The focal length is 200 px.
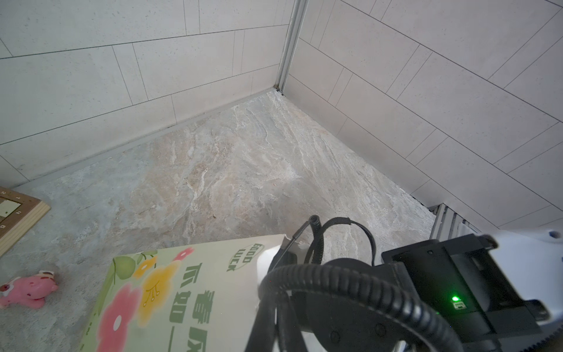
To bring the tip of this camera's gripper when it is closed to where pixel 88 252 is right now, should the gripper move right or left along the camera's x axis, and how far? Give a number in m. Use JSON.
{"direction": "left", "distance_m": 0.329}

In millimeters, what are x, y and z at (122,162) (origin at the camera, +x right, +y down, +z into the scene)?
(-353, -54, 461)

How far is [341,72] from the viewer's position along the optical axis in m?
0.673

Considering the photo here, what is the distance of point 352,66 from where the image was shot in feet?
2.110

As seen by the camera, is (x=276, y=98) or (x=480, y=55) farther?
(x=276, y=98)

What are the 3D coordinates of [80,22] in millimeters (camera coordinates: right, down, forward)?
(-322, -261, 330)

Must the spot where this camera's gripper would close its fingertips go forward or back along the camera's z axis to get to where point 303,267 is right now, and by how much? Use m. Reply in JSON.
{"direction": "back", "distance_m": 0.020}

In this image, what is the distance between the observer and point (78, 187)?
16.07 inches

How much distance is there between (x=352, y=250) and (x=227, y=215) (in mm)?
312

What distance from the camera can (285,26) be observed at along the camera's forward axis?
26.79 inches

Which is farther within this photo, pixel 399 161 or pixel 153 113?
pixel 399 161

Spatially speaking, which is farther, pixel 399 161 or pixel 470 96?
pixel 399 161

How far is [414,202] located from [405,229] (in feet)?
0.397

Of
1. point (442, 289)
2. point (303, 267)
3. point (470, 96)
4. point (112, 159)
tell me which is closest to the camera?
point (303, 267)

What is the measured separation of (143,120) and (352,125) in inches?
26.63

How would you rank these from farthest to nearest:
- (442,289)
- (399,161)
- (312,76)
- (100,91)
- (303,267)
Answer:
1. (312,76)
2. (399,161)
3. (100,91)
4. (442,289)
5. (303,267)

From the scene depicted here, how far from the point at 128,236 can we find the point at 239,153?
12.43 inches

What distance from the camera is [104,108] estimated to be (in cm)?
43.4

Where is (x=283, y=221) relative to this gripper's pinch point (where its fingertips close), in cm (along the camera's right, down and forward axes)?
(2.8, 2.7, 38.3)

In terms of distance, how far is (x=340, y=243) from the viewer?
48.1 cm

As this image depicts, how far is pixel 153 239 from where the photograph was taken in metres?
0.387

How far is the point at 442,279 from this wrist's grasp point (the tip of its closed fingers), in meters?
0.153

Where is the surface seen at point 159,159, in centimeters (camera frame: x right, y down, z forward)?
(-28.2, -6.6, 49.1)

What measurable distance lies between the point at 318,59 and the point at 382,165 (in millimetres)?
429

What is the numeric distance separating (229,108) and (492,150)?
76.3 centimetres

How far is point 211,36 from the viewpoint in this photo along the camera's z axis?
0.511 metres

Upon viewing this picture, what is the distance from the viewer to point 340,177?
1.993 ft
